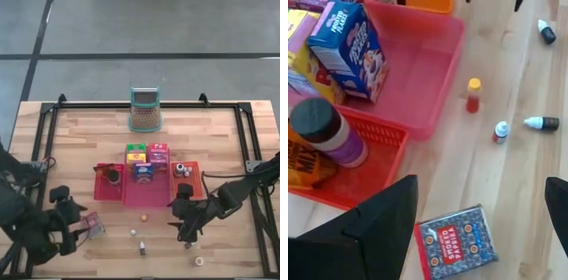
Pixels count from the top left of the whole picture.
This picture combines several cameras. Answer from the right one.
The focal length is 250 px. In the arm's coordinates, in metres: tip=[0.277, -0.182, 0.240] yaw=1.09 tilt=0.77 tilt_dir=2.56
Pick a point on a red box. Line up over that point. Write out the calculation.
Red box: pixel (457, 241)
Spot straight below the gripper: (452, 228)
Gap right in the image ≈ 0.006 m
Gap up in the image ≈ -0.014 m
Image right, in the arm's axes = (cos(yaw), sin(yaw)) = (cos(1.09), sin(1.09)) = (0.462, 0.887)
Image up, in the arm's axes = (-sin(yaw), cos(yaw)) = (-0.887, 0.462)
Move = gap right × image right + gap up × image up = 0.006 × (0.462, 0.887) + (-0.014) × (-0.887, 0.462) = (0.015, -0.001) m
Goal = tip + move = (0.277, -0.182) + (0.015, -0.001) = (0.292, -0.183) m
Length of the move = √(0.015² + (-0.001)²) = 0.015 m
Lined up to begin with (within 0.02 m)? 0.015 < 0.02, so yes
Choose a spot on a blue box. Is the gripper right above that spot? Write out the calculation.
Blue box: pixel (352, 51)
Spot straight below the gripper: (452, 228)
Gap right in the image ≈ -0.128 m
Gap up in the image ≈ 0.200 m
Image right, in the arm's axes = (cos(yaw), sin(yaw)) = (cos(1.09), sin(1.09)) = (0.462, 0.887)
Image up, in the arm's axes = (-sin(yaw), cos(yaw)) = (-0.887, 0.462)
Move = gap right × image right + gap up × image up = -0.128 × (0.462, 0.887) + 0.200 × (-0.887, 0.462) = (-0.237, -0.021) m
Goal = tip + move = (0.277, -0.182) + (-0.237, -0.021) = (0.040, -0.203) m
Length of the move = √((-0.237)² + (-0.021)²) = 0.238 m
Lined up (within 0.02 m)? 0.238 ≥ 0.02, so no
